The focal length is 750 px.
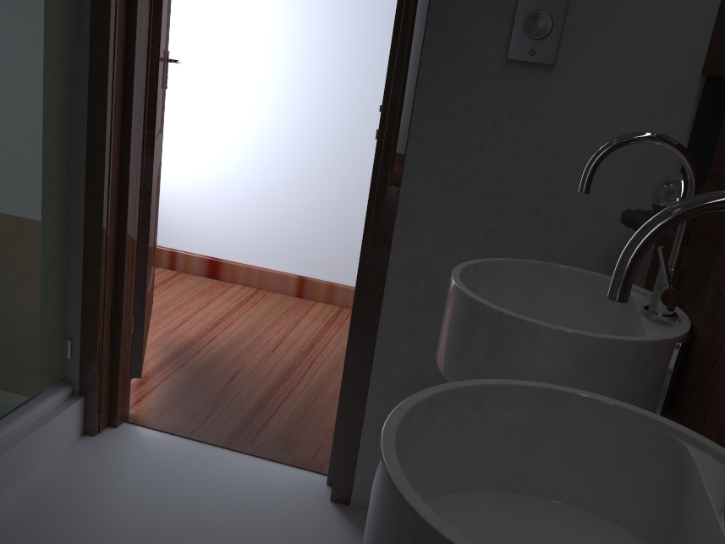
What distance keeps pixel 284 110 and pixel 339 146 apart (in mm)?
310

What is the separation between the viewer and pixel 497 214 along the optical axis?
1812mm

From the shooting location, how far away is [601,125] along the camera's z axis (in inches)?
67.3

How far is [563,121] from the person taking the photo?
172 centimetres

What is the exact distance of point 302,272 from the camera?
145 inches

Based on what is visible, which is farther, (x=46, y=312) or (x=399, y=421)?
(x=46, y=312)

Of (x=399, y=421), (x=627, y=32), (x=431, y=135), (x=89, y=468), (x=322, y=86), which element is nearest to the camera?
(x=399, y=421)

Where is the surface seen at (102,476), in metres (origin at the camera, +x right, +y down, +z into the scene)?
(-0.73, 0.57, 2.07)

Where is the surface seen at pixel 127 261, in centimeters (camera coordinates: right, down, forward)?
(-69, -3, 217)

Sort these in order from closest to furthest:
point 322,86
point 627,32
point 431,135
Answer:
point 627,32, point 431,135, point 322,86

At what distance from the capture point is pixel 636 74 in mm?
1665

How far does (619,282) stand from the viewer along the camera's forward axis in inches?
27.3

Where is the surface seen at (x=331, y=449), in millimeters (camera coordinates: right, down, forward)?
(-100, 565, 2381)

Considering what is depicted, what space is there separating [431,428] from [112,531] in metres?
1.29

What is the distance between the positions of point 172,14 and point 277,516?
2.47 meters

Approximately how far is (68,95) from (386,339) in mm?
1054

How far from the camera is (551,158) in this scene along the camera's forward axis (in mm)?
1750

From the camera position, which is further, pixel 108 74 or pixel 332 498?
pixel 332 498

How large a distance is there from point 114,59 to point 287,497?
1.28 metres

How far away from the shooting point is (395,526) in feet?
2.24

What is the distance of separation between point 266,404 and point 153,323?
2.64 ft

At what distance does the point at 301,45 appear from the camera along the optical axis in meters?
3.40
